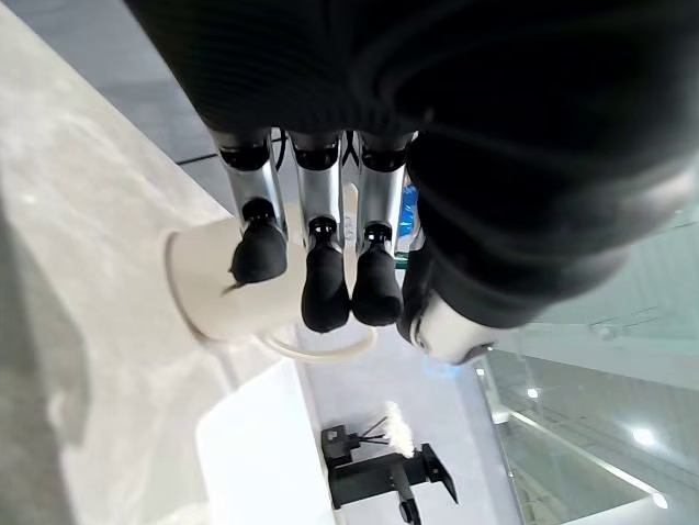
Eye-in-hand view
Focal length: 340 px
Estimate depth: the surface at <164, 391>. Roughly 19.4 cm.
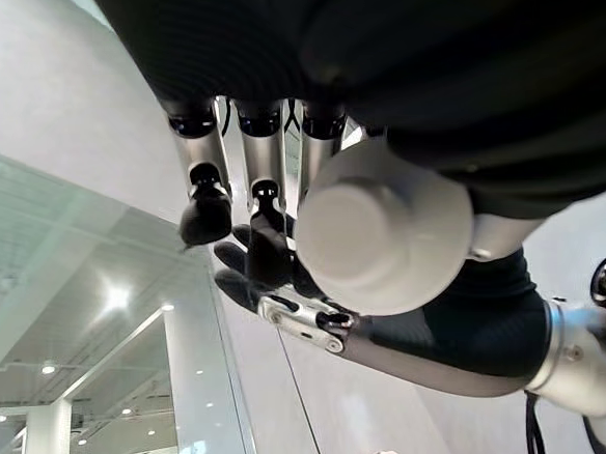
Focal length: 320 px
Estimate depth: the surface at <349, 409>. Roughly 102.7 cm.
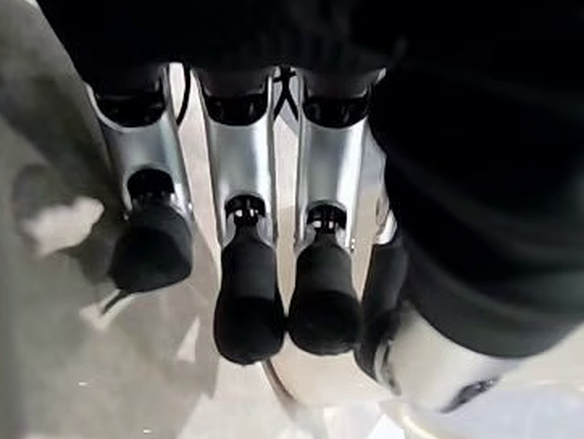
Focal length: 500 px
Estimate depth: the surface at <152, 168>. Roughly 12.8 cm.
